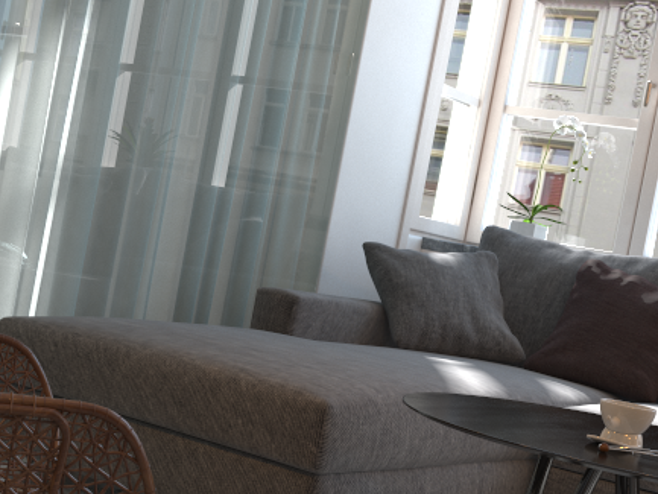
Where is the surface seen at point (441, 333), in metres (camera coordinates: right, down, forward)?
(0.35, 0.27, 4.15)

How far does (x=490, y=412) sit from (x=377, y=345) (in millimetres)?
1956

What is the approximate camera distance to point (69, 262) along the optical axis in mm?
3608

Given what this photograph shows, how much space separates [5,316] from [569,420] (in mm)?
1640

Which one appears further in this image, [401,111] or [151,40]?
[401,111]

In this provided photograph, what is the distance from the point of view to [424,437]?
2.95 metres

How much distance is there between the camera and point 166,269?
3930 millimetres

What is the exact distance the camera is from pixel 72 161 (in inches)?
140

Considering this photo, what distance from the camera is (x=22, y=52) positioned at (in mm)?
3378

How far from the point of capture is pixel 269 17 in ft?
13.6

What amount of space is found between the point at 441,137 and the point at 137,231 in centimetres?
6120

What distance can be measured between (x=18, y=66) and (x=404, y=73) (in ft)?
5.85

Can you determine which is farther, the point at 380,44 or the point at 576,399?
the point at 380,44

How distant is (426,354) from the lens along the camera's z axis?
3.97 meters

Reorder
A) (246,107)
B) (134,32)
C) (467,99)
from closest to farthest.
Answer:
1. (134,32)
2. (246,107)
3. (467,99)

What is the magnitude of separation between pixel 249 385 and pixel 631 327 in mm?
1675

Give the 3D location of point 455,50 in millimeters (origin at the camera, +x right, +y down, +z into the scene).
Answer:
(6024, -9299, 64365)

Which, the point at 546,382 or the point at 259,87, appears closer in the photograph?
the point at 546,382

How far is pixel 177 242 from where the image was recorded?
395 cm

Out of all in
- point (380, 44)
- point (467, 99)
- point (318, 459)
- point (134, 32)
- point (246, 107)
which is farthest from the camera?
point (467, 99)

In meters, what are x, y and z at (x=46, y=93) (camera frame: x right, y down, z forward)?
(-0.71, -0.39, 3.46)

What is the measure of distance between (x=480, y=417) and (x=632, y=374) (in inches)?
73.4

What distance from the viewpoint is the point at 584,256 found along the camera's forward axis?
4.43 metres
